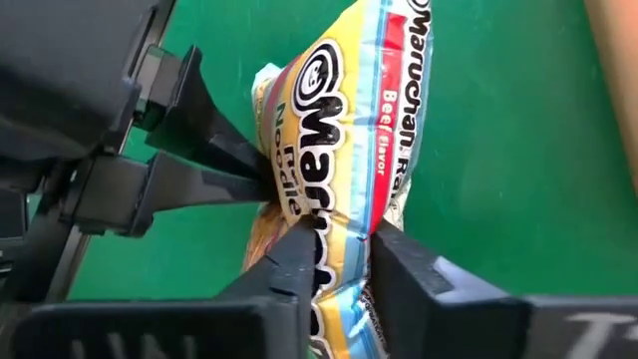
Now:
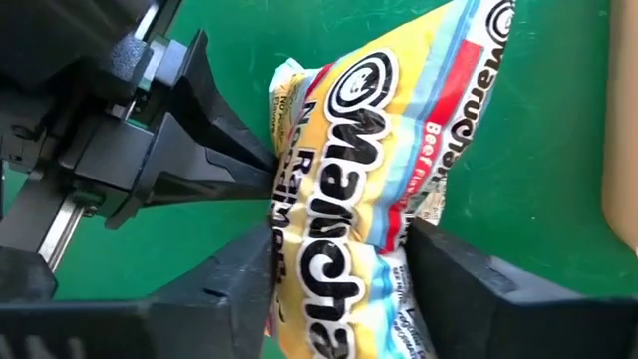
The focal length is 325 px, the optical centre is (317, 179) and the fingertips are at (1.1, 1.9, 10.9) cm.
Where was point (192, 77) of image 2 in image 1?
[186, 102]
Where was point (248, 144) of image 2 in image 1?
[245, 157]
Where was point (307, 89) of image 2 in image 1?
[277, 90]
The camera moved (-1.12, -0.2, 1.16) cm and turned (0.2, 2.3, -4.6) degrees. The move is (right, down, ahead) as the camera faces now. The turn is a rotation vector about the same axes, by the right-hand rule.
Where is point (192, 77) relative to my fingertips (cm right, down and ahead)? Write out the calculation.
Same point in image 1: (186, 102)
Lens distortion: small
Without the rotation = (186, 102) rotated by (-0.2, -2.3, 4.6) degrees = (177, 91)
Disparity in x = 177 − 192 = -15 px
Pixels from centre = 177 − 317 = -140 px
Depth = (focal length × move right − pixels from centre × move ahead) / disparity = (325 × (-1.12) − (-140) × 1.16) / (-15) = (-364 − (-162.4)) / (-15) = -201.6 / (-15) = 13.4 cm
Right of the camera = (x − centre x) × depth / focal length = (192 − 317) × 13.4 / 325 = -5.2 cm
Down from the camera = (y − centre y) × depth / focal length = (77 − 179) × 13.4 / 325 = -4.2 cm
From the fingertips = (right, down, depth) − fingertips = (-5.2, -4.2, 13.4) − (1.1, 1.9, 10.9) = (-6.3, -6.1, 2.5) cm
Between the fingers? no
